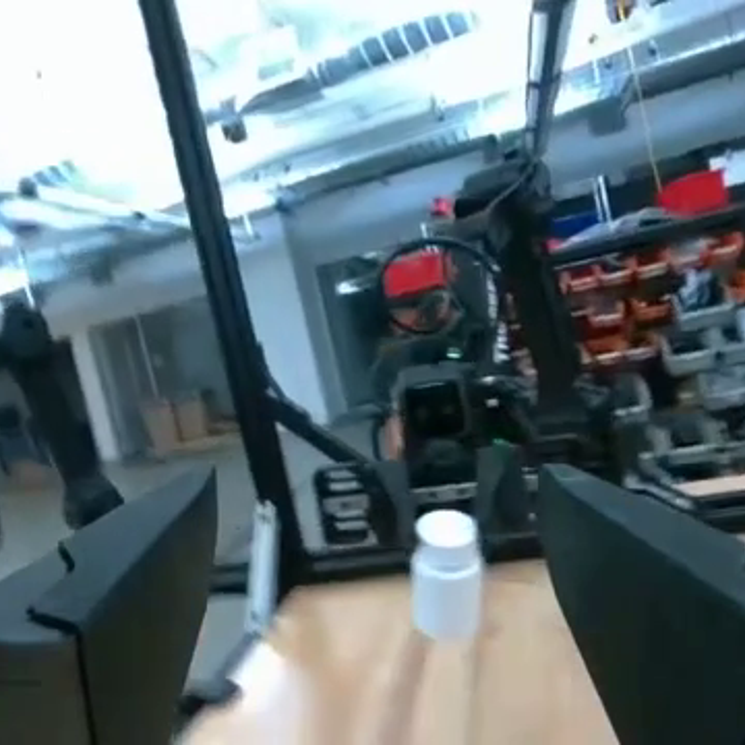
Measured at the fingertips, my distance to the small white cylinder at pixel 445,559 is twenty-nine centimetres.
